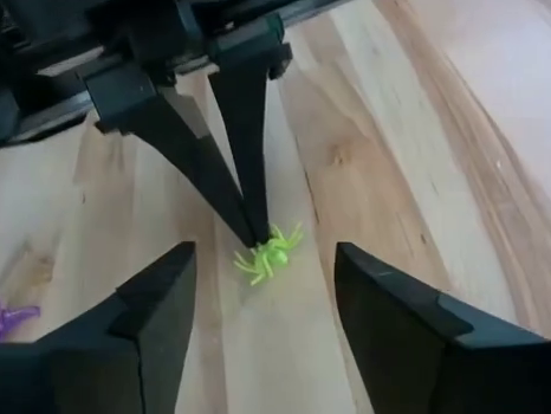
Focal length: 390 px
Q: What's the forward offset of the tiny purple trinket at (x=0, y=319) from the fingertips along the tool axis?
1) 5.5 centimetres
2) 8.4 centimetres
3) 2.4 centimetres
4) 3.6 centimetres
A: 1
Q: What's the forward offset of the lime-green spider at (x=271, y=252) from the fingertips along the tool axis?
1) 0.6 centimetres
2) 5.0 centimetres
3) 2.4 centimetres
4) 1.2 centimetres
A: 2
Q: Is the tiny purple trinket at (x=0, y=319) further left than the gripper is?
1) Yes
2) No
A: 1
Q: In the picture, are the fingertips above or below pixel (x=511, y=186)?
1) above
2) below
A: 2
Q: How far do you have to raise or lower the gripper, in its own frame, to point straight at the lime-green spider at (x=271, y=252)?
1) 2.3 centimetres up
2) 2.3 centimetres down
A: 2
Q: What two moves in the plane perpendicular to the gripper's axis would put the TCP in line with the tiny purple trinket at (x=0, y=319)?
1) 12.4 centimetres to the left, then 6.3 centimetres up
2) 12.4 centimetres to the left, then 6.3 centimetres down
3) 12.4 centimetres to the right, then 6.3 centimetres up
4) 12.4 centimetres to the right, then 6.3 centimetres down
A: 2
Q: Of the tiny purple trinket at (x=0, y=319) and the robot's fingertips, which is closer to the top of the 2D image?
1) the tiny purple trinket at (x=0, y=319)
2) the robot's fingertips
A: 2
